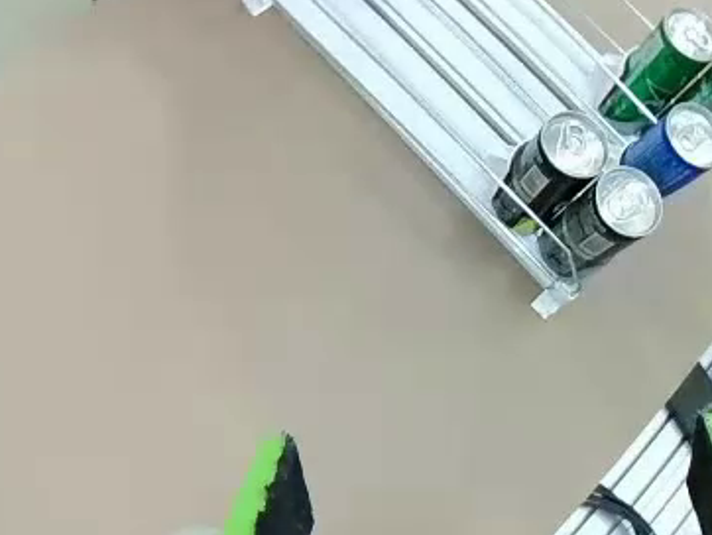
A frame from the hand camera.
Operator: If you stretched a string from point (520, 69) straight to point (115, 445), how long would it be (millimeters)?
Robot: Looks like 464 mm.
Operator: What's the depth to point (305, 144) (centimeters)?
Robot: Roughly 57.4 cm.
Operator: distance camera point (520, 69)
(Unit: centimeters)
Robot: Depth: 61.5 cm.
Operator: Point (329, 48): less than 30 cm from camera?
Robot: no
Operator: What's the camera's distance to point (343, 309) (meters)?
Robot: 0.542 m.
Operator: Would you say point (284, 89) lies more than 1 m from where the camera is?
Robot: no
